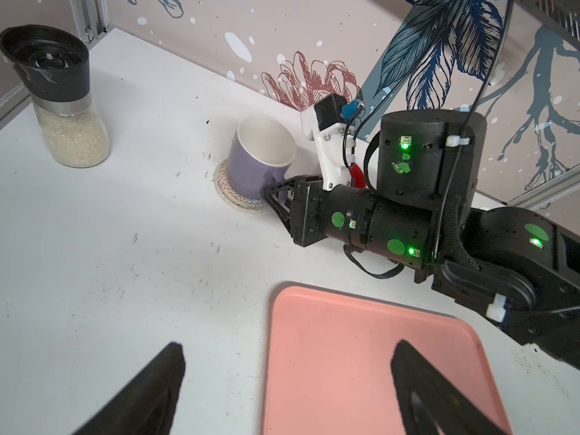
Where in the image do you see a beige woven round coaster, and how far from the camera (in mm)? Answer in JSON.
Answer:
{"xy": [237, 198], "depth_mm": 371}

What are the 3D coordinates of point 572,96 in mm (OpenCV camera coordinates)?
(628, -252, 547)

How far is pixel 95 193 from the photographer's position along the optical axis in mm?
297

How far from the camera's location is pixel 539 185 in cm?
74.6

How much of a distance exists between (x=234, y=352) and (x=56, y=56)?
336 mm

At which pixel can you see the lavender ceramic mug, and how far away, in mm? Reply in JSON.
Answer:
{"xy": [260, 161], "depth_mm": 308}

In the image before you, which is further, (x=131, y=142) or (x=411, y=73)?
(x=411, y=73)

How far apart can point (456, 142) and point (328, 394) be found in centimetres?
28.6

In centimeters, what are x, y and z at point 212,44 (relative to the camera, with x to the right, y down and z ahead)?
(-16.1, -33.7, 49.8)

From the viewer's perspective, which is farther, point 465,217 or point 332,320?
point 332,320

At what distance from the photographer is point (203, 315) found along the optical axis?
0.28 m

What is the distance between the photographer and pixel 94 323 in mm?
241

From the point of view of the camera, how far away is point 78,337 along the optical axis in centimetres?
23.1

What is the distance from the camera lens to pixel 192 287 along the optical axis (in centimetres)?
29.3

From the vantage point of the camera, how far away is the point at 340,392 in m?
0.30

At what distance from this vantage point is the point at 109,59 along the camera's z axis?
405 mm

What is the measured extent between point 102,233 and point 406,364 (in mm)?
324

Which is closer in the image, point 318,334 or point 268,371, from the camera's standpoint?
point 268,371

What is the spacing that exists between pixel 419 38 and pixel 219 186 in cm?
47.6
